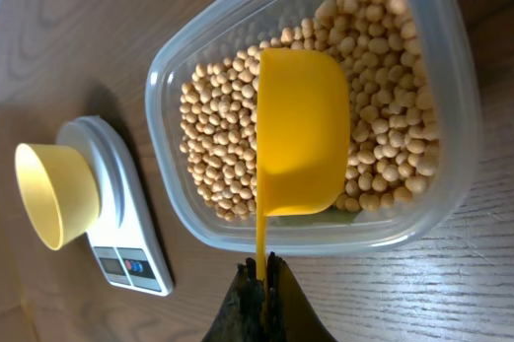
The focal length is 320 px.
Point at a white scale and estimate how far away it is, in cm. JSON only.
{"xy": [122, 237], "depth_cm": 37.1}
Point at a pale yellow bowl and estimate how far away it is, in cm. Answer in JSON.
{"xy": [54, 175], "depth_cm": 30.9}
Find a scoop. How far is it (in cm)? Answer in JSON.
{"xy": [302, 93], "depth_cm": 9.9}
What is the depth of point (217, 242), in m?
0.18
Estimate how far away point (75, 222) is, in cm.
32.5
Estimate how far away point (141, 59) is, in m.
0.31
